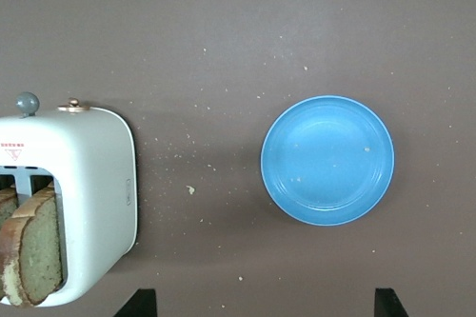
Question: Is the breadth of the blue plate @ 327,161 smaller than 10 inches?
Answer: yes

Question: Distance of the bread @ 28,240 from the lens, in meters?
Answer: 0.359

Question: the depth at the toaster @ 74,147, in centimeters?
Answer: 40.4

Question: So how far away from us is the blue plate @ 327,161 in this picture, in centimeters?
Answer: 56.6

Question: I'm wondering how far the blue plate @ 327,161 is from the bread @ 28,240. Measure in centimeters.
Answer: 38.3

